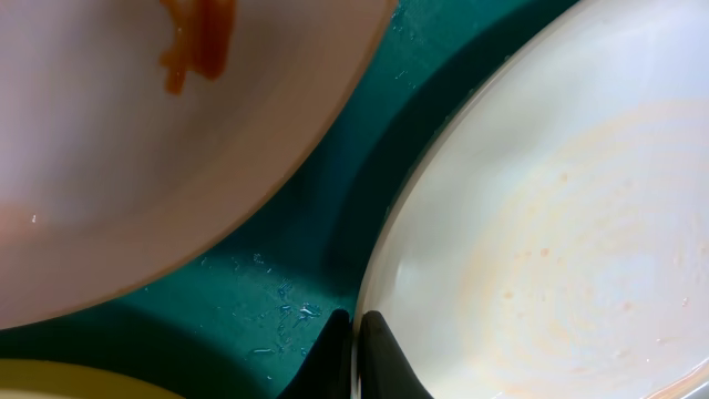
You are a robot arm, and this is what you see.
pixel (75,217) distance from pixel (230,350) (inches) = 2
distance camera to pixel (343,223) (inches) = 4
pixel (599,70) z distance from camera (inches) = 3
